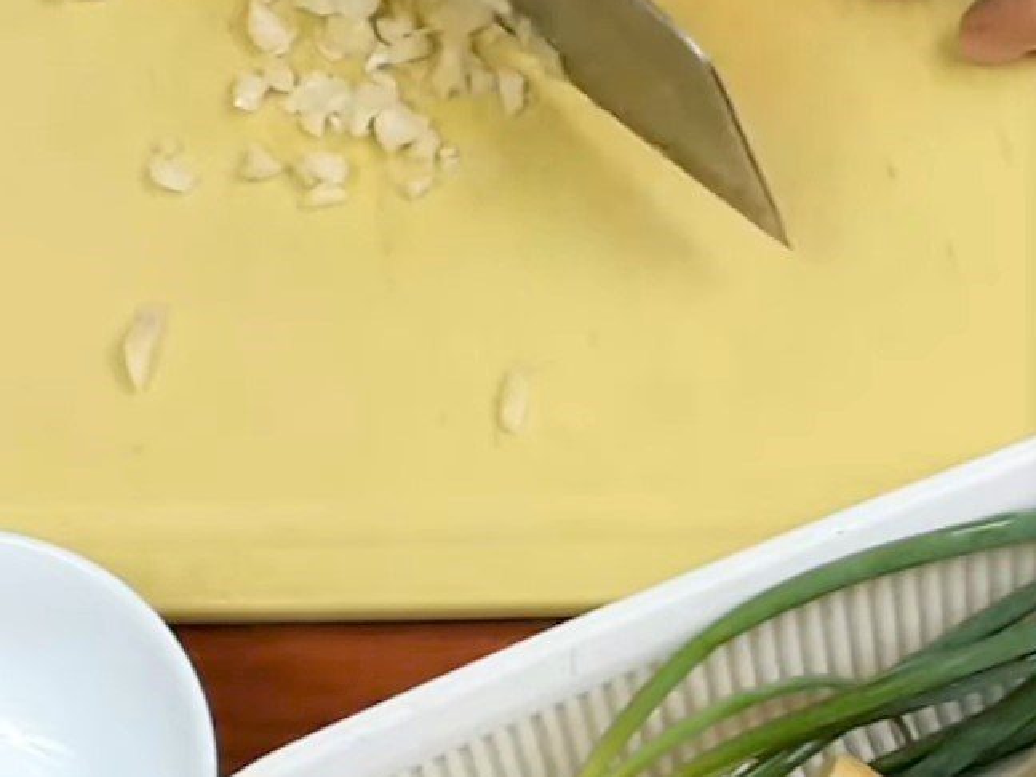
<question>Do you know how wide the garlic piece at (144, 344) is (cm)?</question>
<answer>0.8 centimetres</answer>
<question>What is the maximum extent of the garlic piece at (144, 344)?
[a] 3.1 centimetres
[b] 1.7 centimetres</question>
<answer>b</answer>
